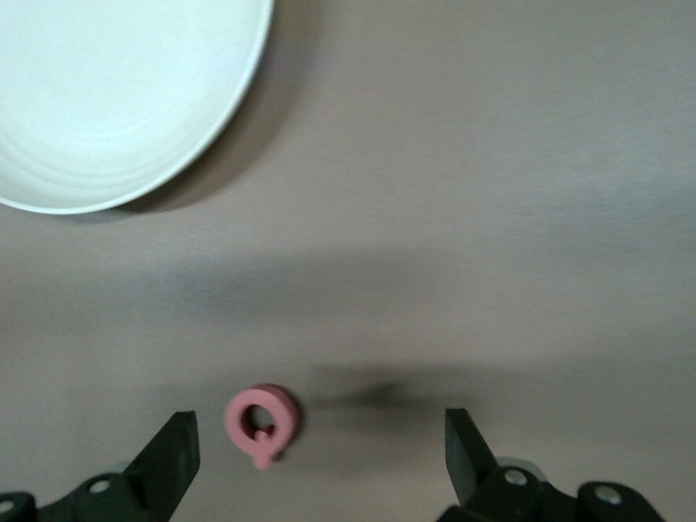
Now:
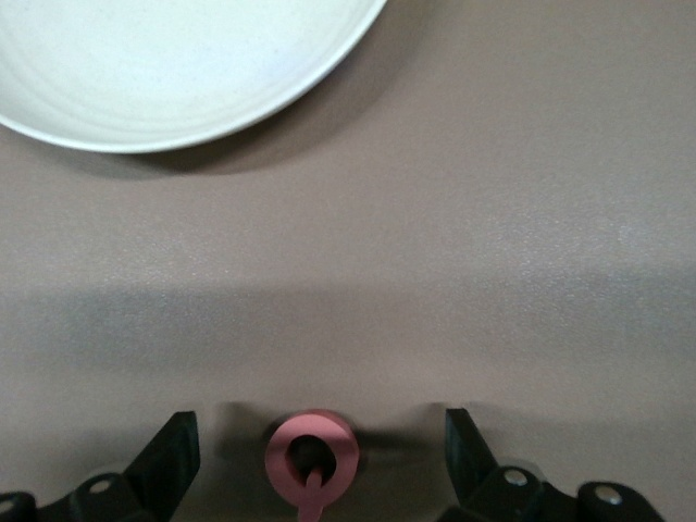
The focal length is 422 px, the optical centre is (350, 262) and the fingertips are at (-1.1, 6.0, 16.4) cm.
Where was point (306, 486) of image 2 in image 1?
[256, 440]
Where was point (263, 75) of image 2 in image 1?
[184, 126]
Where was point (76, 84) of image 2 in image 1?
[49, 153]
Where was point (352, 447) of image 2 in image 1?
[289, 411]
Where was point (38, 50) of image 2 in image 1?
[18, 130]
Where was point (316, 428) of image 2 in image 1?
[261, 400]
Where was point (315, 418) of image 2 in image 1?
[259, 392]
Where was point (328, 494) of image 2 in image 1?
[274, 445]
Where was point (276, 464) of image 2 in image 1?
[232, 425]
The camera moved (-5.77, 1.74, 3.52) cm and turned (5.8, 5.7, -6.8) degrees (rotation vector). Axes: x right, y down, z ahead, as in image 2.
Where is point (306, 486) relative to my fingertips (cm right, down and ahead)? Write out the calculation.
Match in image 1: (256, 440)
Lens distortion: small
Corrected for the turn = (256, 440) rotated by (-5.8, -5.7, 6.8) degrees = (180, 483)
Shift in x = 180 − 306 = -126 px
Pixels from centre = 180 − 350 = -170 px
Depth = (focal length × move right − pixels from centre × move ahead) ÷ shift = (422 × (-5.77) − (-170) × 3.52) ÷ (-126) = (-2434.94 − (-598.4)) ÷ (-126) = -1836.54 ÷ (-126) = 14.6 cm
Right of the camera = (x − centre x) × depth ÷ focal length = (306 − 350) × 14.6 ÷ 422 = -1.5 cm
Down from the camera = (y − centre y) × depth ÷ focal length = (486 − 262) × 14.6 ÷ 422 = 7.7 cm
From the fingertips = (right, down, depth) − fingertips = (-1.5, 7.7, 14.6) − (-1.1, 6.0, 16.4) = (-0.4, 1.7, -1.8) cm
Between the fingers? maybe
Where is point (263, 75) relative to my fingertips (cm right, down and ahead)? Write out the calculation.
Match in image 1: (184, 126)
Lens distortion: small
Corrected for the turn = (184, 126) rotated by (-5.8, -5.7, 6.8) degrees = (155, 146)
Shift in x = 155 − 263 = -108 px
Pixels from centre = 155 − 350 = -195 px
Depth = (focal length × move right − pixels from centre × move ahead) ÷ shift = (422 × (-5.77) − (-195) × 3.52) ÷ (-108) = (-2434.94 − (-686.4)) ÷ (-108) = -1748.54 ÷ (-108) = 16.2 cm
Right of the camera = (x − centre x) × depth ÷ focal length = (263 − 350) × 16.2 ÷ 422 = -3.3 cm
Down from the camera = (y − centre y) × depth ÷ focal length = (75 − 262) × 16.2 ÷ 422 = -7.2 cm
From the fingertips = (right, down, depth) − fingertips = (-3.3, -7.2, 16.2) − (-1.1, 6.0, 16.4) = (-2.2, -13.2, -0.2) cm
Between the fingers? no
